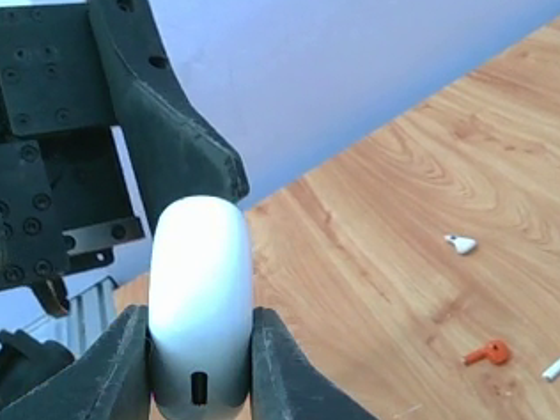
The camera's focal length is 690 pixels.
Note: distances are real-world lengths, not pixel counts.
Q: How far is pixel x=357, y=307 located from pixel x=307, y=178? A rough figure will do. Tell me briefly.
A: Straight-line distance, pixel x=357, y=307 to pixel x=307, y=178: 253 millimetres.
Q: How far is pixel x=25, y=43 located from pixel x=250, y=50? A rough figure will do. Tell me briefly.
A: Straight-line distance, pixel x=25, y=43 to pixel x=250, y=50: 555 millimetres.
Q: How far is pixel x=339, y=373 located from pixel x=396, y=87? A rough figure will do. Tell me briefly.
A: Straight-line distance, pixel x=339, y=373 to pixel x=396, y=87: 423 millimetres.
Q: Can you tell how far pixel x=435, y=176 is from the camera? A rough figure will do. Answer in a sentence.
A: The camera sees pixel x=435, y=176 at a depth of 705 millimetres.
Q: If you measured from the camera, would pixel x=25, y=43 or pixel x=339, y=373 be closer? Answer in a sentence.
A: Between pixel x=25, y=43 and pixel x=339, y=373, the lens is nearest to pixel x=25, y=43.
Q: What depth does the camera see pixel x=357, y=307 at? A rough figure will do. Answer in a sentence.
A: The range from the camera to pixel x=357, y=307 is 601 millimetres.
Q: So how far away from us is pixel x=307, y=178 in this picture? A rough figure will do. Answer in a sentence.
A: The range from the camera to pixel x=307, y=178 is 820 millimetres.
